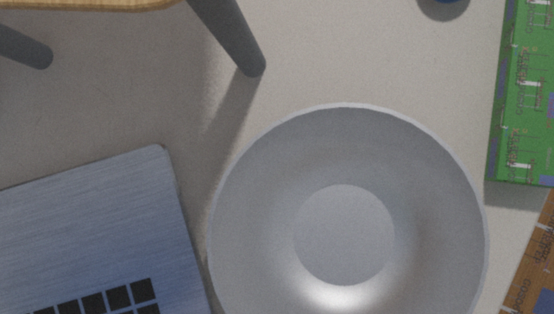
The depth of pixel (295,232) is 49 centimetres.
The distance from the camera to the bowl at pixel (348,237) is 49 centimetres.
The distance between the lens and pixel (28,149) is 52 centimetres.
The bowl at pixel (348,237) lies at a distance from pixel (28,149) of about 25 centimetres.
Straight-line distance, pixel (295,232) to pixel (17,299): 21 centimetres.
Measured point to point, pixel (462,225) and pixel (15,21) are 36 centimetres apart.
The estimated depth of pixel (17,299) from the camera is 50 centimetres.
